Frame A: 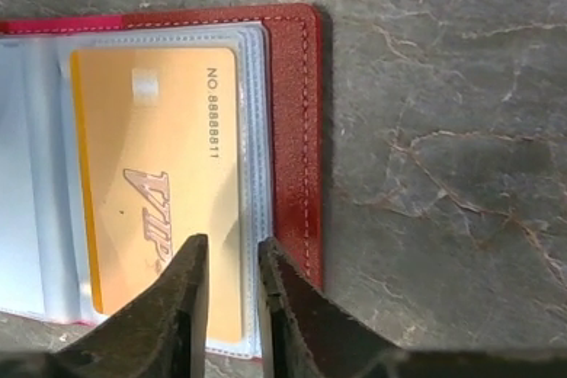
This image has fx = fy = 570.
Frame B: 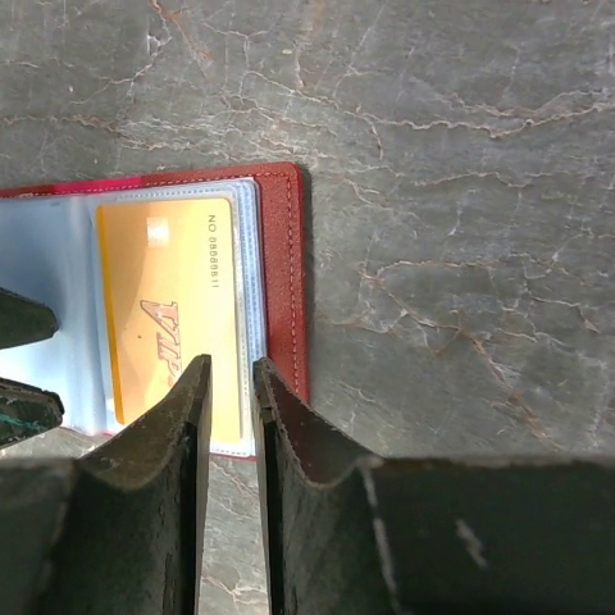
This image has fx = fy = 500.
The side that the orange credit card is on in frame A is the left.
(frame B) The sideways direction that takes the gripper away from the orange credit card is right.
